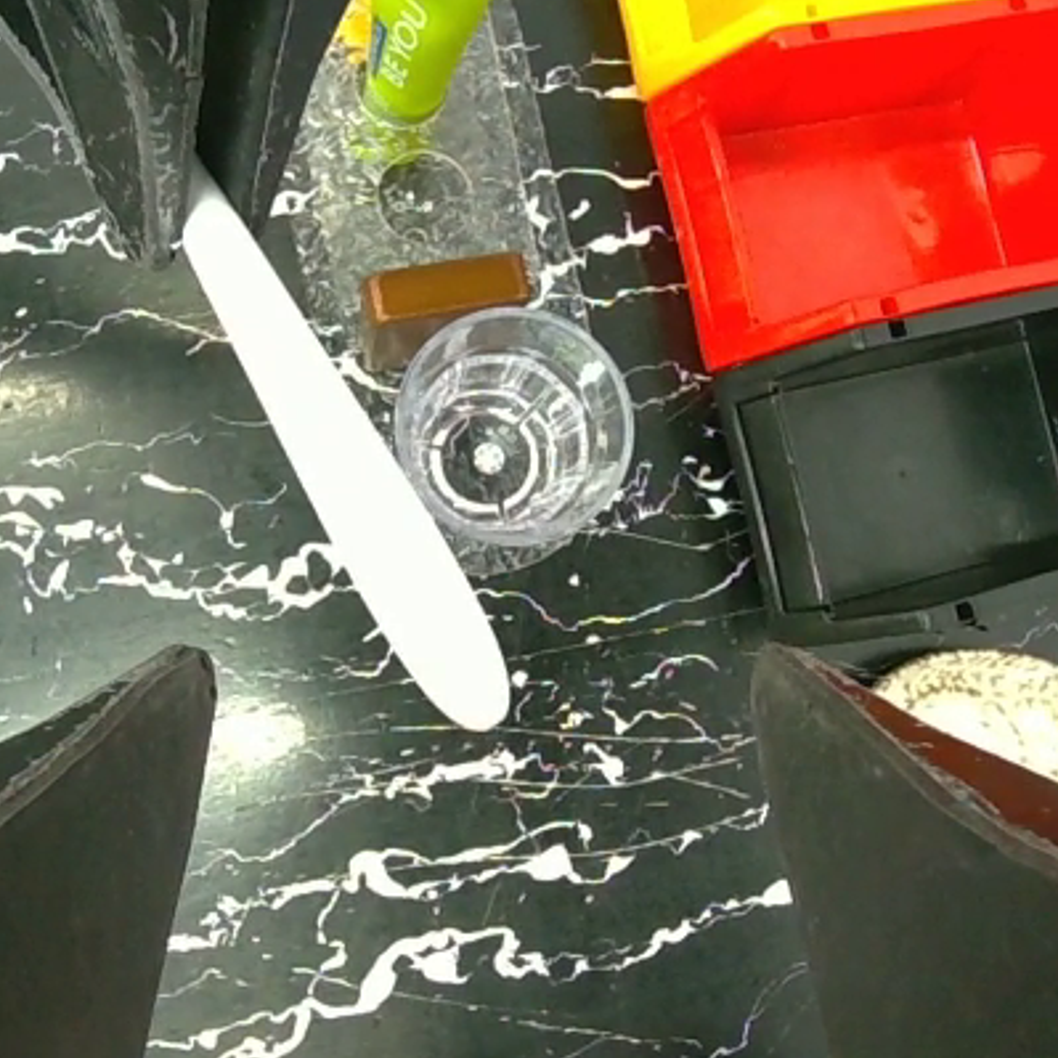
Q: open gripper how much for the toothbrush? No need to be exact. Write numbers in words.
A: Thirteen millimetres
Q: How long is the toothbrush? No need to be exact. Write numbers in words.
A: Ninety-six millimetres
